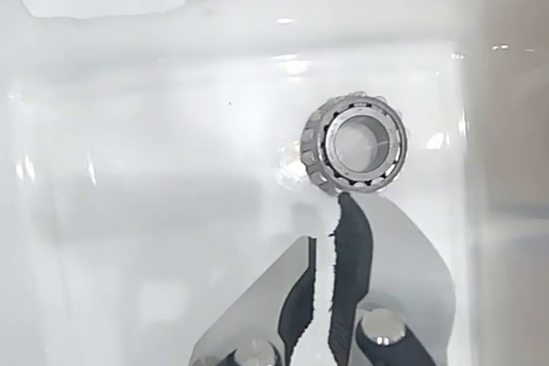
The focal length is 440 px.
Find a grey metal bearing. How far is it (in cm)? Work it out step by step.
Location: (351, 140)
Edges: (300, 146), (406, 140)
Apparent span = sqrt((406 - 300)^2 + (146 - 140)^2) = 106 px
True span: about 3.9 cm
Distance from the camera = focal length * true span / apparent span = 440 * 3.9 / 106 = 16.2 cm
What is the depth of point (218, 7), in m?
0.127
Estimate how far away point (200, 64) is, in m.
0.158
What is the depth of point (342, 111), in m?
0.157
